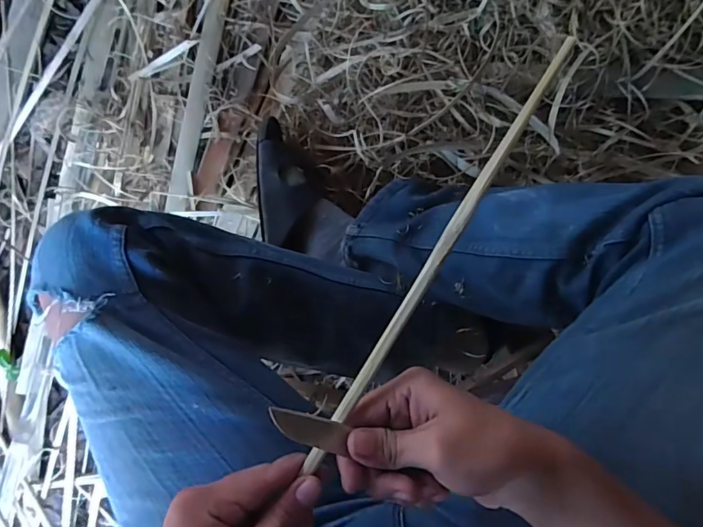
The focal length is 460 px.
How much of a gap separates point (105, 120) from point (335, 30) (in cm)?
36.1

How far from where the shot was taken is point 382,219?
1.848 feet

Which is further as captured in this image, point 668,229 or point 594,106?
point 594,106

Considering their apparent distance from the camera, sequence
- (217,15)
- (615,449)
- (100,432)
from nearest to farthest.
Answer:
(615,449)
(100,432)
(217,15)

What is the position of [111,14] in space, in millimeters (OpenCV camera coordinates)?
(-356, -369, 673)

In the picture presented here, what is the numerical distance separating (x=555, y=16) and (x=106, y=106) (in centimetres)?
62.3

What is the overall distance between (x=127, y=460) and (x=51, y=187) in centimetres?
50.5

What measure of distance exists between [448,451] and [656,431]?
0.179 meters

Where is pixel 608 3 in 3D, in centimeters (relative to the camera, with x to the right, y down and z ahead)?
(30.0, -30.5, 53.9)

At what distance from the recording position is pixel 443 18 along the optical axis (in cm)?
58.8

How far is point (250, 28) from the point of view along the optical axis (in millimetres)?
665

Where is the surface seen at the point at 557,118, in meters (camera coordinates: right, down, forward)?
(0.248, -0.175, 0.555)

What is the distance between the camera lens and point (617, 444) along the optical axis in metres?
0.326

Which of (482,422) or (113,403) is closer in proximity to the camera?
(482,422)

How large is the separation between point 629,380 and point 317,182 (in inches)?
17.28

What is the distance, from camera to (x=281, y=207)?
0.589 metres

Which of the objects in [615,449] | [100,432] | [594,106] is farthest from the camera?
[594,106]

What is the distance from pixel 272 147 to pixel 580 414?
1.454 ft

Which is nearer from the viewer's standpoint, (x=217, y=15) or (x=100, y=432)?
(x=100, y=432)

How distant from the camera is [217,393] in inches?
15.10

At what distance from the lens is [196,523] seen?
24.0cm

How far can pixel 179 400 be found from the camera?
37.6 cm

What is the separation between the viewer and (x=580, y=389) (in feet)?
1.155
